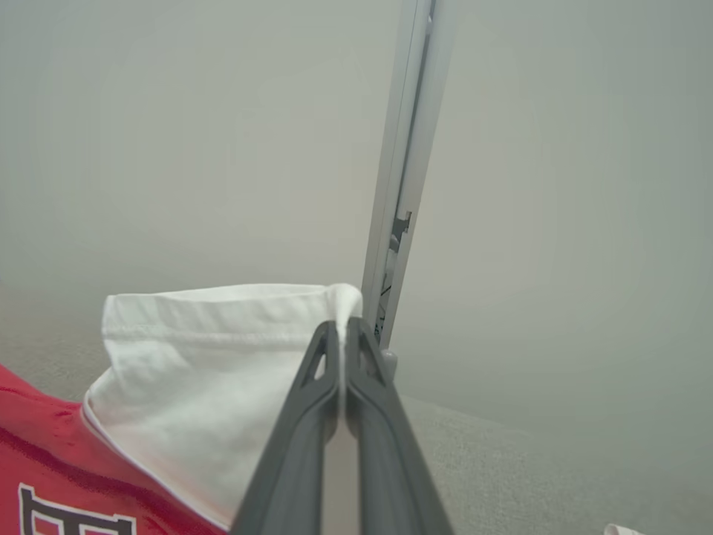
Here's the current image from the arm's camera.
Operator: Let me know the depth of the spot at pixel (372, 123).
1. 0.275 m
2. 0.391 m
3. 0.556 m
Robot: 3.
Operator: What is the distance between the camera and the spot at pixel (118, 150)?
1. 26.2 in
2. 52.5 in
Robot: 1.
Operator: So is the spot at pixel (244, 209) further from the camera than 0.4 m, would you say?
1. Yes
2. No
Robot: 1.
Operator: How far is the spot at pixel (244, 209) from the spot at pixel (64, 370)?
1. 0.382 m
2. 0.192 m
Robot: 1.
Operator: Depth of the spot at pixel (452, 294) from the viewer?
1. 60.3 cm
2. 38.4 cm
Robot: 1.
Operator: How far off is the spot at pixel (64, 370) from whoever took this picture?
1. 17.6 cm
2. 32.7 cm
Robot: 2.
